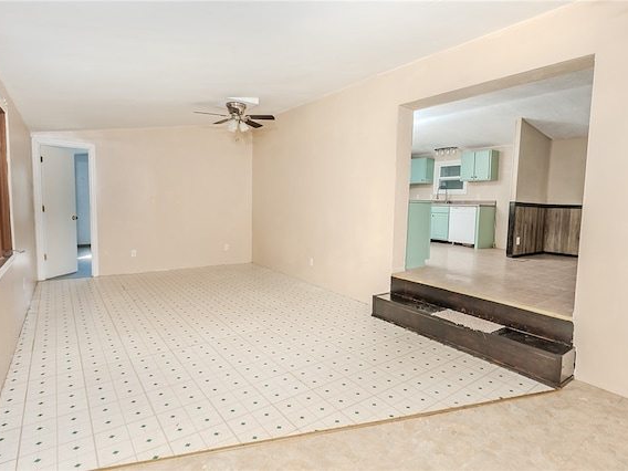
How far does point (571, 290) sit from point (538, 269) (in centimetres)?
131

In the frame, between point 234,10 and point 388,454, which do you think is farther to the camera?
point 234,10

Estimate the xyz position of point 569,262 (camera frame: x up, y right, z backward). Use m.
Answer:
(-0.41, 3.87, -5.36)

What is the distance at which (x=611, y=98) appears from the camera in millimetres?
2333

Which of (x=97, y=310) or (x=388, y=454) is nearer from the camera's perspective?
(x=388, y=454)

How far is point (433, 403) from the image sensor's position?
2216 millimetres

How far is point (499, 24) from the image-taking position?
2.75m

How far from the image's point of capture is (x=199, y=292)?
485 centimetres

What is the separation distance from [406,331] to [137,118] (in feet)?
14.7

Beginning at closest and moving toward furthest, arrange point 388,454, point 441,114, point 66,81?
point 388,454
point 66,81
point 441,114

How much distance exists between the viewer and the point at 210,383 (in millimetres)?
2477

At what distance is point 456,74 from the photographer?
10.5 ft

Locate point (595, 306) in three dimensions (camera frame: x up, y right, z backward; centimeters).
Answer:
(-49, 194, -245)

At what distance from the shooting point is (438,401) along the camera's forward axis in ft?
7.31

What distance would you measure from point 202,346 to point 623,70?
3.64 metres

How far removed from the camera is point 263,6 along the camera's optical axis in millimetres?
2170

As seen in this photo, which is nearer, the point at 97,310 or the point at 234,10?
the point at 234,10

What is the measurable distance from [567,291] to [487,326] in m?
1.08

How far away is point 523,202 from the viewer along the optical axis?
5956 millimetres

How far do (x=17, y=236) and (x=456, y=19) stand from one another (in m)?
4.31

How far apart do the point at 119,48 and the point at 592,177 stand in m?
3.40

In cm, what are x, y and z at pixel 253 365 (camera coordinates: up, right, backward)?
(-98, -45, -274)

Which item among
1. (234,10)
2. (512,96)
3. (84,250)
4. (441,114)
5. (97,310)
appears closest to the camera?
(234,10)
